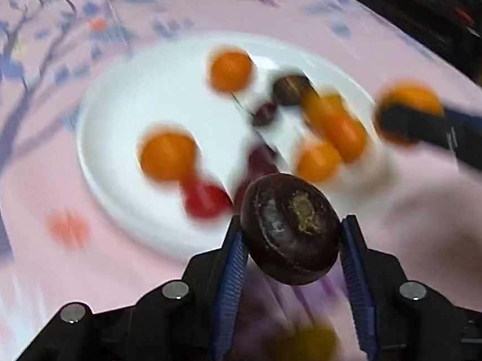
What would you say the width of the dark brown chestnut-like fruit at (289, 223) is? approx. 3.1 cm
